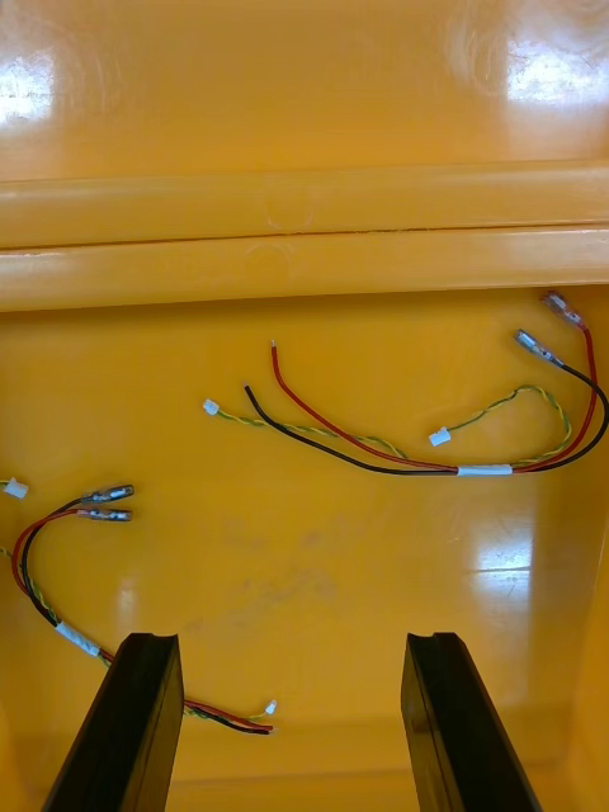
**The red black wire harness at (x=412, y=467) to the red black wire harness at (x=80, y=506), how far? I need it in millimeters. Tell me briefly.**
Best guess: 146 mm.

